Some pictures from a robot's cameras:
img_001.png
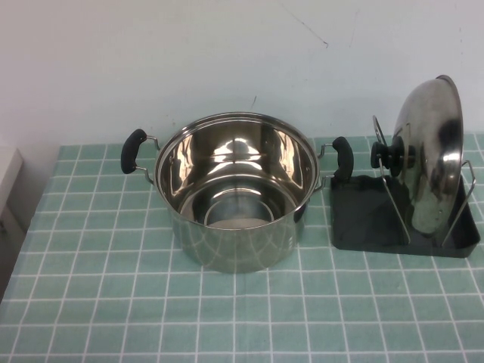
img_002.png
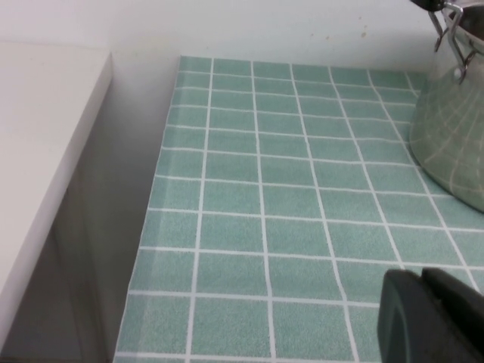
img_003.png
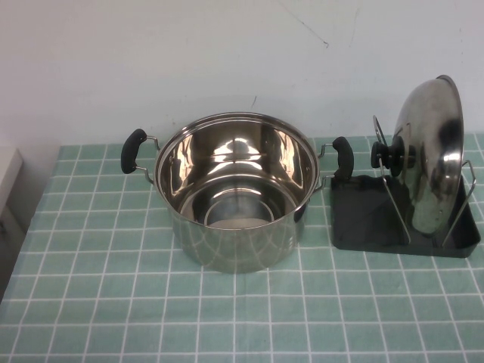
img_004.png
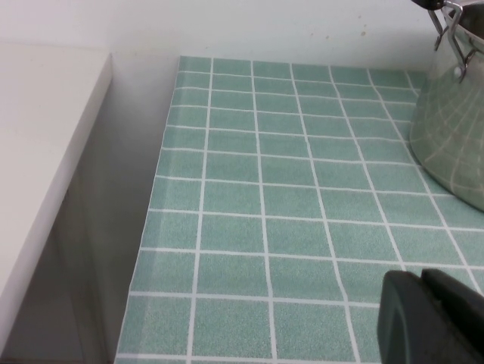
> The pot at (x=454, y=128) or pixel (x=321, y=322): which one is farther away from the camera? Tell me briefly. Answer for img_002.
Farther: the pot at (x=454, y=128)
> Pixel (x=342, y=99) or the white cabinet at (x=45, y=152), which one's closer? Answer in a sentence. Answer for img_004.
That would be the white cabinet at (x=45, y=152).
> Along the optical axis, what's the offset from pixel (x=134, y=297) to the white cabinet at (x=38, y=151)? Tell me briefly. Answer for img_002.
9.4 centimeters farther.
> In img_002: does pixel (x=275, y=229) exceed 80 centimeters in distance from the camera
No.
